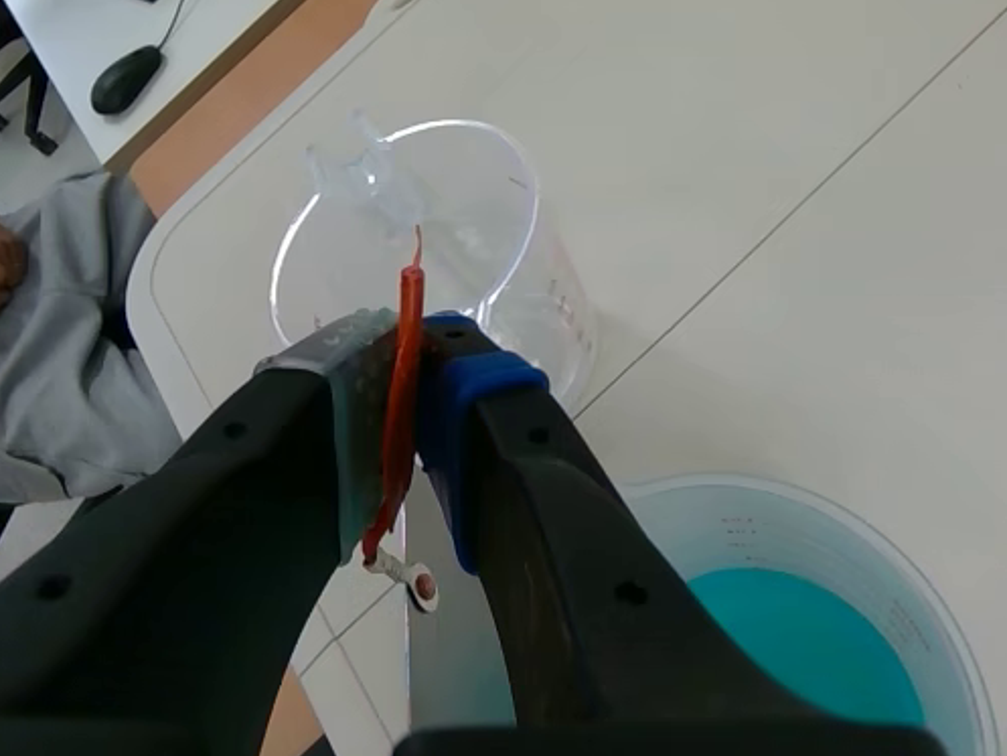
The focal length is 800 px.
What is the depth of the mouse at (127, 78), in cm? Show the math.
Physical size ≈ 10.8 cm
Endpoints: (96, 110), (159, 47)
Size in pixels = √((159 - 96)² + (110 - 47)²) = 89 px
Distance from the camera = focal length · physical size / size in pixels = 800 · 10.8 / 89 = 97.1 cm
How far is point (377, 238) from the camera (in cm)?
28.2
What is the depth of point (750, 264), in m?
0.288
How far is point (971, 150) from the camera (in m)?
0.272
